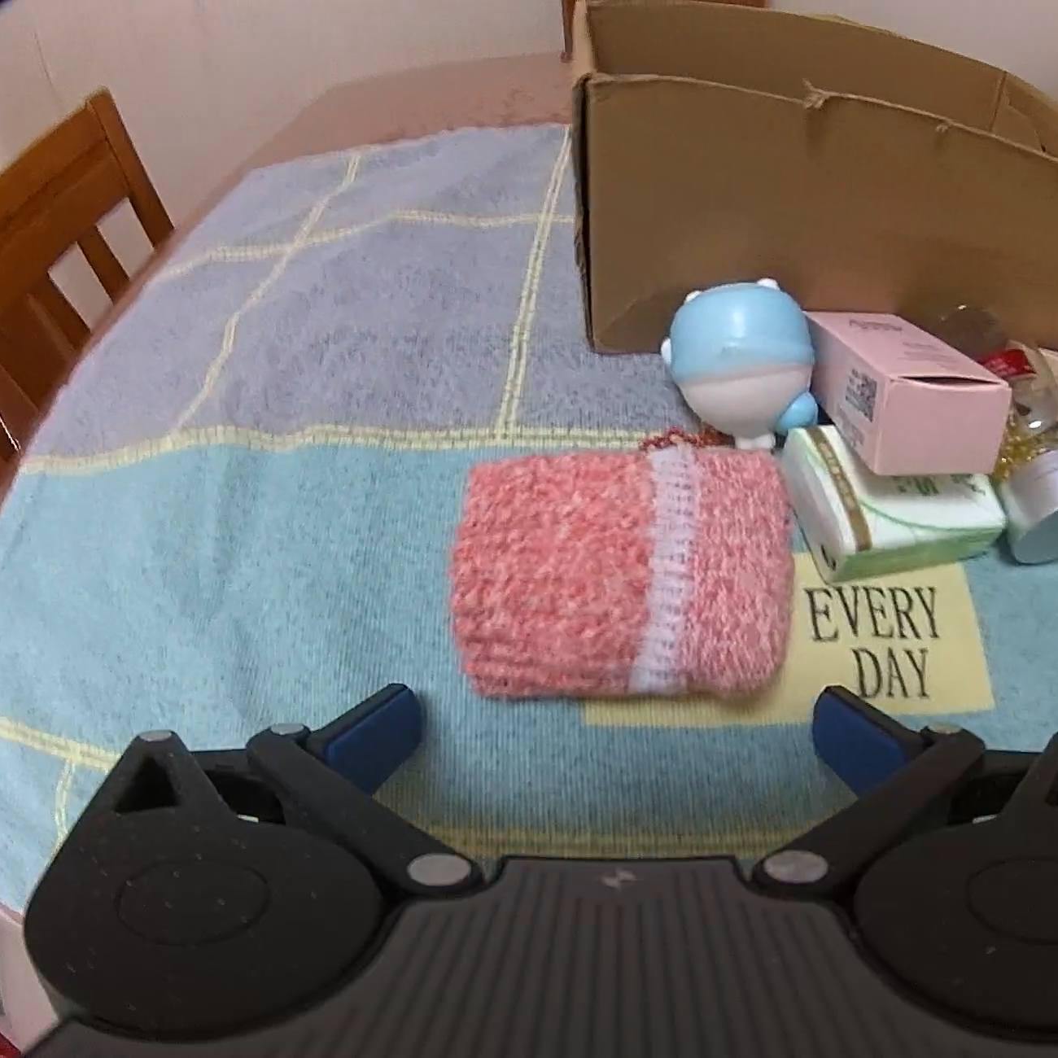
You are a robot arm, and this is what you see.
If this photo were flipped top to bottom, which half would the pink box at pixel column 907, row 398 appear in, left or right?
right
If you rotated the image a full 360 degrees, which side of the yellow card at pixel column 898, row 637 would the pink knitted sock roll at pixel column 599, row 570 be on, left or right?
left
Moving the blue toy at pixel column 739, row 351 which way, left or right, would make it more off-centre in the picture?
right
